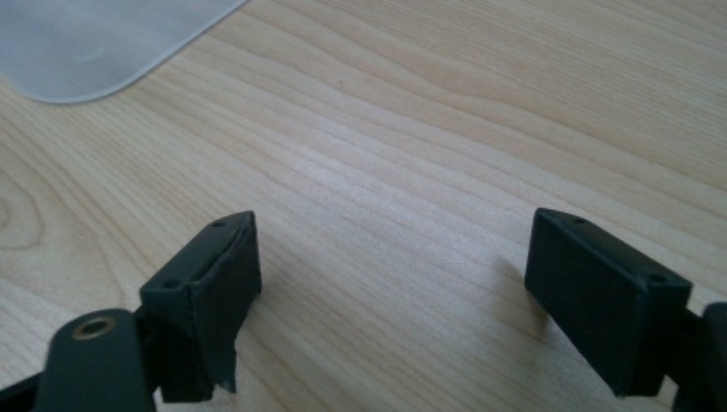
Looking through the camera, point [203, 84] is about 14 cm away.
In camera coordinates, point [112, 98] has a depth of 14 cm.
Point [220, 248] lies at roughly 7 cm from the camera.
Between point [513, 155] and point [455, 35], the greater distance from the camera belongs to point [455, 35].
